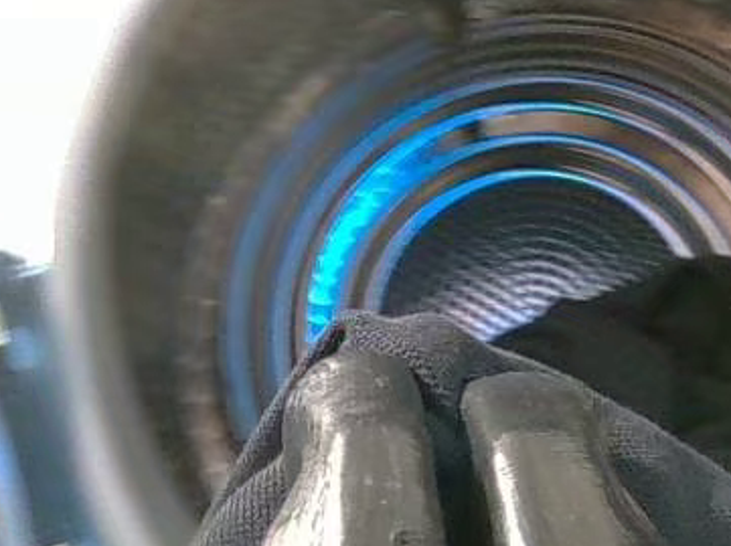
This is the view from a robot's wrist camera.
I'd like the distance from the camera to the blue-lit drum at (x=519, y=229). Give it in mm. Answer in JSON.
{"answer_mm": 763}
What depth would a depth sensor at the camera report for the spot at pixel (x=90, y=213), in mm? Answer in JSON.
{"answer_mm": 329}
How much distance lies between the blue-lit drum at (x=519, y=229) and the spot at pixel (x=365, y=397), point to point, in mm? Answer in JSON.
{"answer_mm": 701}
Report the point-to-point distance between the spot at pixel (x=90, y=213) and the spot at pixel (x=381, y=271). Give it in mm. Answer in JSON.
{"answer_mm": 462}
